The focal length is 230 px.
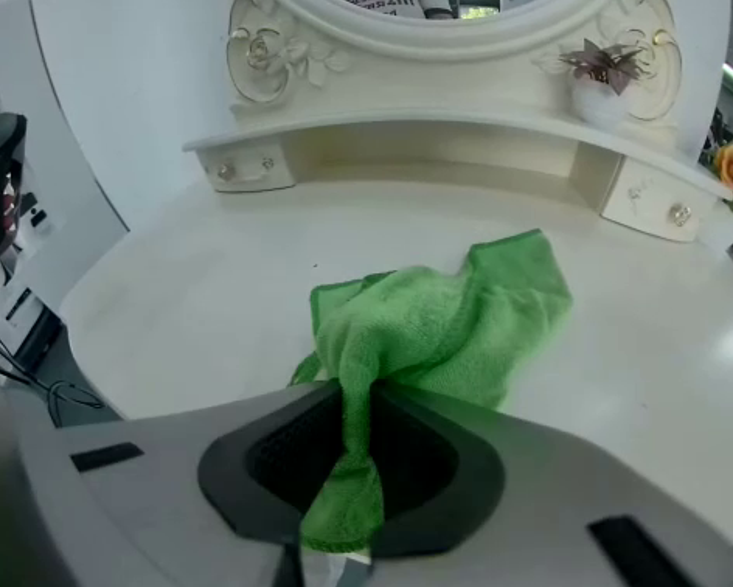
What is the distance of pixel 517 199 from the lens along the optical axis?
0.22 meters

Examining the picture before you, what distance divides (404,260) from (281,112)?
1.100 feet

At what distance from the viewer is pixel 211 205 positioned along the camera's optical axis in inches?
11.85

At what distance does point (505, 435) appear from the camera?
0.203 ft

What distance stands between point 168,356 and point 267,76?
395mm

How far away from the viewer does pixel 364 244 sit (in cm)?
19.9

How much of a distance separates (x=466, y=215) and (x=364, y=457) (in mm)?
214

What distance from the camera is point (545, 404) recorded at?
0.330 feet

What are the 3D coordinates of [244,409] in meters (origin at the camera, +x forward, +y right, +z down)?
(0.074, -0.042, 0.042)

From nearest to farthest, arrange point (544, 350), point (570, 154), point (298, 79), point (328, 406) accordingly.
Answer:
1. point (328, 406)
2. point (544, 350)
3. point (570, 154)
4. point (298, 79)

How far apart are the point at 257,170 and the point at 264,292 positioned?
0.660 feet

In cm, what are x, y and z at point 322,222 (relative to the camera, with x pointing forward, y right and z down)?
(22.9, -4.5, -7.2)

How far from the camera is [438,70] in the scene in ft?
0.69

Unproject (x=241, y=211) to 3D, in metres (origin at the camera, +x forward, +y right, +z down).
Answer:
(0.270, -0.163, -0.103)

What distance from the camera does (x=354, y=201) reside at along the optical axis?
9.83 inches

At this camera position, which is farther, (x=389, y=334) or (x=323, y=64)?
(x=323, y=64)

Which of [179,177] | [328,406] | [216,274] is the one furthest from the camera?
[179,177]

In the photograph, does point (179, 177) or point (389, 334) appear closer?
point (389, 334)

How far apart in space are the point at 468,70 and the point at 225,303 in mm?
368

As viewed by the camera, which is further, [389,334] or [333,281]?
[333,281]

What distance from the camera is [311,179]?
30.5 cm

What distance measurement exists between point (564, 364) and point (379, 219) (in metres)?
0.19

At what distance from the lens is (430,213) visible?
219mm
